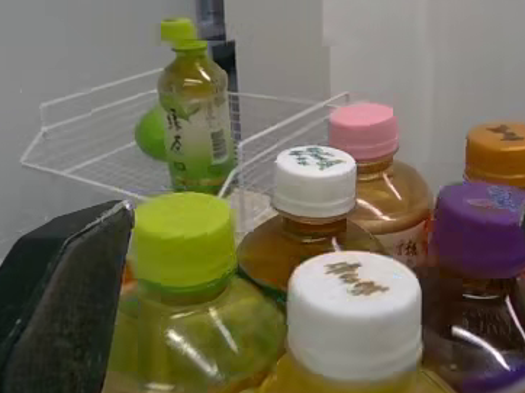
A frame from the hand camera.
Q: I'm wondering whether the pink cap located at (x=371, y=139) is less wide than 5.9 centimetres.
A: Yes.
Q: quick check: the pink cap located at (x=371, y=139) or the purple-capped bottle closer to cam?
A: purple-capped bottle
